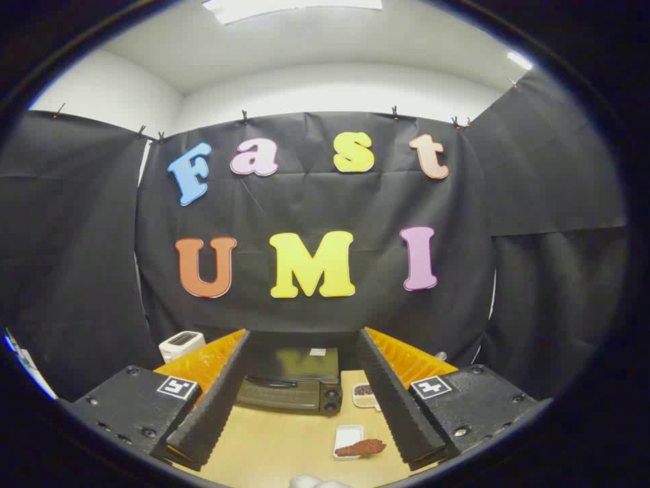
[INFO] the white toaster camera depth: 62 centimetres
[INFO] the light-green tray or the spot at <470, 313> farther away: no light-green tray visible
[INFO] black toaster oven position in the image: <292, 382>
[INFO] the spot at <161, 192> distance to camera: 89 centimetres
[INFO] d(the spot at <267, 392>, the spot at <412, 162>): 125 centimetres
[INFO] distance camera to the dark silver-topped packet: dark silver-topped packet not visible
